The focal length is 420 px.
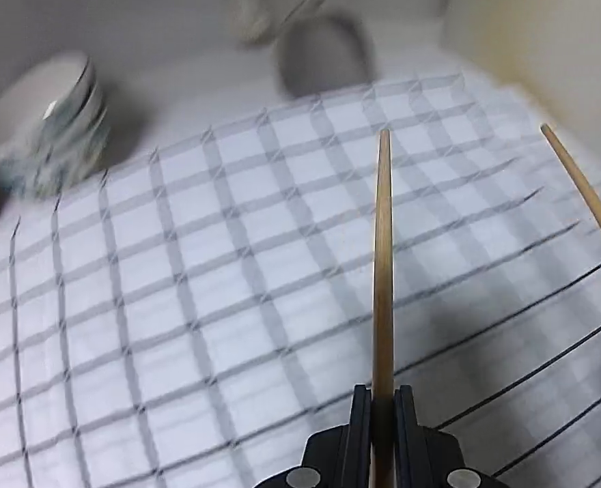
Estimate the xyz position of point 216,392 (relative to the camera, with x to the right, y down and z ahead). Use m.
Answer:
(-0.049, 0.081, 0.223)

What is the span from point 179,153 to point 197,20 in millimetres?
157

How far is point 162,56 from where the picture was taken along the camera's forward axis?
1.269 ft

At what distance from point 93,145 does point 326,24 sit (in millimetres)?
225

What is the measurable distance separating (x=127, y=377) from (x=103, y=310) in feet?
0.179

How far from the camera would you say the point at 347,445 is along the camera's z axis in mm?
86

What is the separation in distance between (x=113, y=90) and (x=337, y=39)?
22.8cm

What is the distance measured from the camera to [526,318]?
0.766 feet

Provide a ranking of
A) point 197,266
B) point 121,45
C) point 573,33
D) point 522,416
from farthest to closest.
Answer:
1. point 121,45
2. point 573,33
3. point 197,266
4. point 522,416

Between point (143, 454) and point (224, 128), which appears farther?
point (224, 128)

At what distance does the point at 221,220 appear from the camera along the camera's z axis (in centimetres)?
30.2

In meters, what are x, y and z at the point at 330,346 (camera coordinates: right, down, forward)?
(0.016, 0.059, 0.235)

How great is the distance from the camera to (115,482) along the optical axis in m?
0.190

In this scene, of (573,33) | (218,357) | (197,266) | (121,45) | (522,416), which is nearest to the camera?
(522,416)

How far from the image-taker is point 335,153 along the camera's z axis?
33.6cm

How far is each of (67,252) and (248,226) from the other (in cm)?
14.6

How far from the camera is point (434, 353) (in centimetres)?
22.7

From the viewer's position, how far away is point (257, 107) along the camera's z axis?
40.5 centimetres

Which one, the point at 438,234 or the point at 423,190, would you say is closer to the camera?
the point at 438,234

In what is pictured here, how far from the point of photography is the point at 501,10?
37.2 cm

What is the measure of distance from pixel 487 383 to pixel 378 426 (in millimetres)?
138

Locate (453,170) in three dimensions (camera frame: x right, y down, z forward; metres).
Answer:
(0.122, -0.062, 0.322)

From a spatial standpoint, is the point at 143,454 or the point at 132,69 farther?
the point at 132,69
